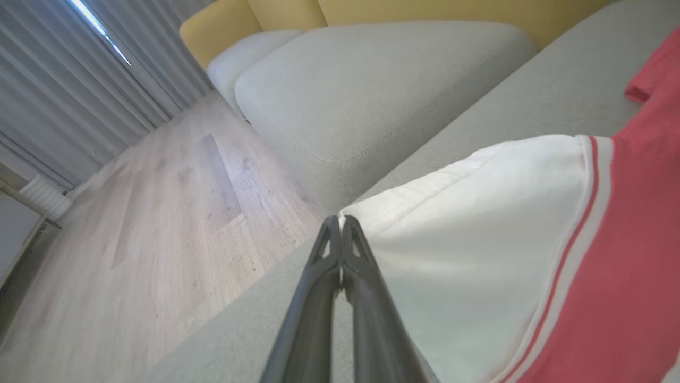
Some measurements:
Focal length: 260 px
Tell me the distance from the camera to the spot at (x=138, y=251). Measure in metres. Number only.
1.23

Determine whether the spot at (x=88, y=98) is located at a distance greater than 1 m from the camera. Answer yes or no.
yes

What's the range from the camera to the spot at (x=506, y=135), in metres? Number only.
0.29

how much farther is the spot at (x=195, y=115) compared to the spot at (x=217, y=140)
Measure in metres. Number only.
0.72

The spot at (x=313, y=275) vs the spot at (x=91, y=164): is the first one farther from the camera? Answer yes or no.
no

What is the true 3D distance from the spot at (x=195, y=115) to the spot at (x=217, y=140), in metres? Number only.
1.01

